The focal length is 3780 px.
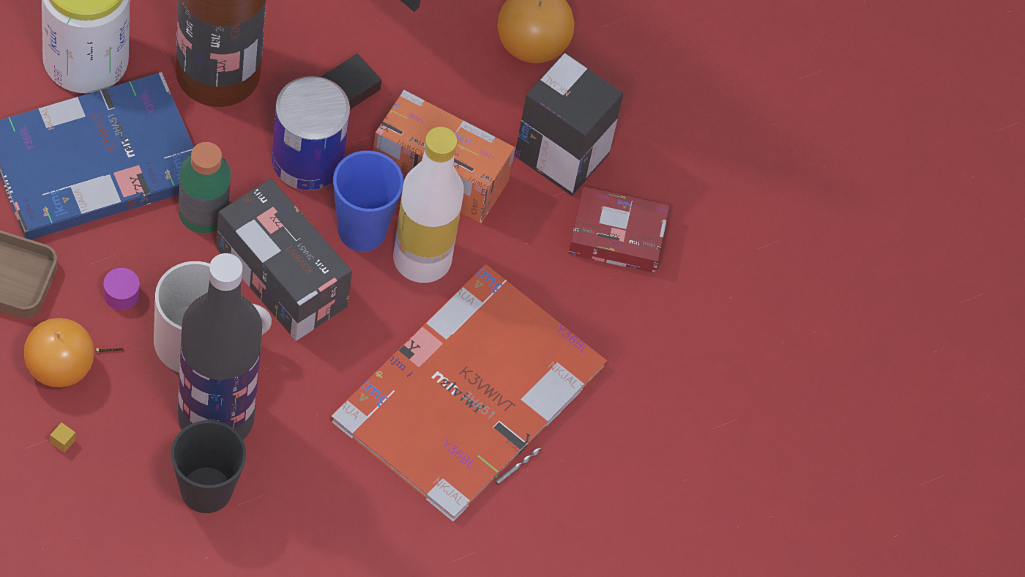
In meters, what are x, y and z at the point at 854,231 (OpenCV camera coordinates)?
(0.353, -0.059, 3.902)

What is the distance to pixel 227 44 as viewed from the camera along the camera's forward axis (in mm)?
3793

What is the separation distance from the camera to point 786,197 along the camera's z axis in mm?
3914

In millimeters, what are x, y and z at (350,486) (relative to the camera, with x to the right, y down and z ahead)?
(-159, 194, 3705)

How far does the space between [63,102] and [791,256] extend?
762 millimetres

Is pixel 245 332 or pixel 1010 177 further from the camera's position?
pixel 1010 177

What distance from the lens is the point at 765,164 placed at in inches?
154.74

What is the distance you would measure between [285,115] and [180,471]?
0.38m

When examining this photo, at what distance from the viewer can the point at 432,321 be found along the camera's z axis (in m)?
3.79

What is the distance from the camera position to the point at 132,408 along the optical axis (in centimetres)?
372.3

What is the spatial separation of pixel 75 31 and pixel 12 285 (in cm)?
26.1

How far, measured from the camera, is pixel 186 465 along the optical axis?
3672 millimetres

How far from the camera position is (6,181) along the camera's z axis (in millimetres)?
3808

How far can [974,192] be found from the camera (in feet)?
12.92

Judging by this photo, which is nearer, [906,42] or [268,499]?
[268,499]

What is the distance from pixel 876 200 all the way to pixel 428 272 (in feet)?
1.59

